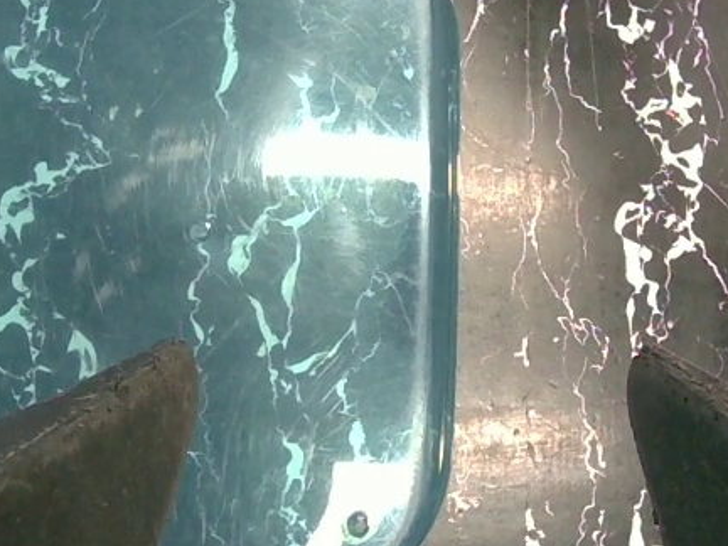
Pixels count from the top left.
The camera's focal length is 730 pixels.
Query: Estimate depth: the surface at (x=551, y=292).
Result: Maybe 40.0cm.
Query: Estimate depth: the surface at (x=95, y=263).
Result: Maybe 36.5cm.
Query: Estimate depth: the surface at (x=504, y=317).
Result: Maybe 39.5cm.
Query: Estimate depth: the surface at (x=169, y=334).
Result: Maybe 36.9cm.
Query: Estimate depth: the surface at (x=4, y=529).
Result: Maybe 8.5cm.
Query: Estimate depth: the surface at (x=440, y=368).
Result: Maybe 38.9cm.
Query: Tell me the distance from the viewpoint to the surface at (x=572, y=46).
Result: I'd say 40.4cm.
